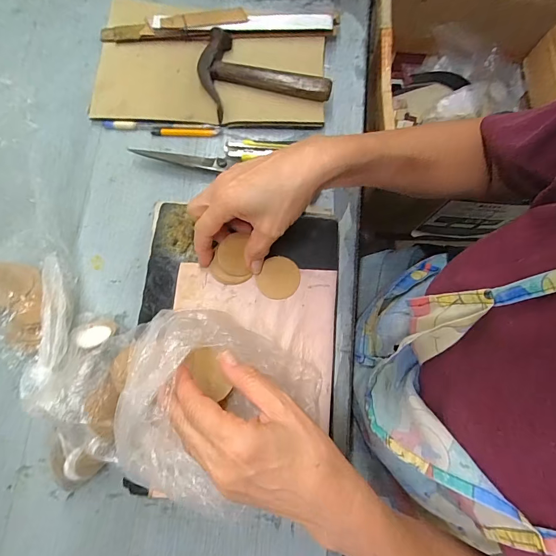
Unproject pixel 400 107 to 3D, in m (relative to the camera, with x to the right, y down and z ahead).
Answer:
(0.230, -0.321, 0.676)

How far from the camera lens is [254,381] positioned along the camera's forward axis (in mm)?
273

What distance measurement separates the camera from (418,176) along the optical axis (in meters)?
0.355

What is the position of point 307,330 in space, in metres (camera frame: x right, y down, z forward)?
(0.031, 0.054, 0.373)

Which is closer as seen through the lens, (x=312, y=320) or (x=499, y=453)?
(x=499, y=453)

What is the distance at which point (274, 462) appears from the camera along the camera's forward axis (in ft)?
0.771

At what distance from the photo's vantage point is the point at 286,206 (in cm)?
32.2

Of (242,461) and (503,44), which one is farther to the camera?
(503,44)

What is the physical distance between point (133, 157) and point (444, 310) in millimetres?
398

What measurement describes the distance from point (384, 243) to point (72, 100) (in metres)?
0.554

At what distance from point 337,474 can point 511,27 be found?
2.543 ft

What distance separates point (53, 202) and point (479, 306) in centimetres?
46.1

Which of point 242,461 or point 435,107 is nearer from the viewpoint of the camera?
point 242,461

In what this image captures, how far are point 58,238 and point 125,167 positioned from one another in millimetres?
119

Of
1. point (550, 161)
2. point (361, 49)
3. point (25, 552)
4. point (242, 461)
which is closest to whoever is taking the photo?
point (242, 461)

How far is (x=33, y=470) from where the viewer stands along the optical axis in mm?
371

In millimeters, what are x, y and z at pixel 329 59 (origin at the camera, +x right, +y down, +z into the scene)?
(72, -301, 498)

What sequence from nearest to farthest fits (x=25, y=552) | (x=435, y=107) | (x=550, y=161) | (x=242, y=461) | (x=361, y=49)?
(x=242, y=461) < (x=550, y=161) < (x=25, y=552) < (x=361, y=49) < (x=435, y=107)

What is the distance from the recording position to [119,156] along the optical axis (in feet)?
1.492

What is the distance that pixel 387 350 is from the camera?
0.407 metres

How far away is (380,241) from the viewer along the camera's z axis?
698mm

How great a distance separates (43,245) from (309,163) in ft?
1.095

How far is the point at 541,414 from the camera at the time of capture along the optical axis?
216mm
